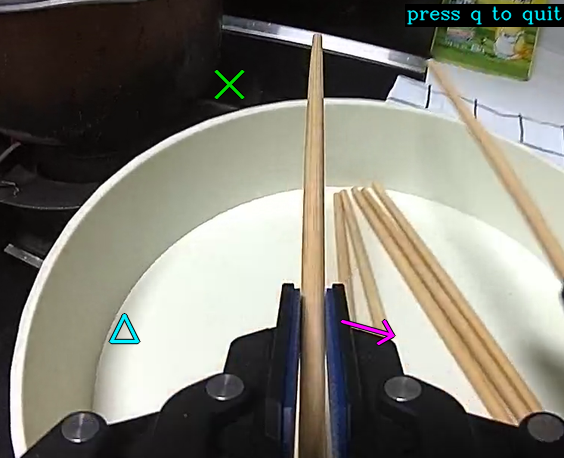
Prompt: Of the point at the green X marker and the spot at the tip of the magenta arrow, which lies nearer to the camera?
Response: The spot at the tip of the magenta arrow.

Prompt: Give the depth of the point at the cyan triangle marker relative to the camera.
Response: Approx. 206 mm.

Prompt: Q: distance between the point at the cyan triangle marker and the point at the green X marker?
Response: Approx. 180 mm.

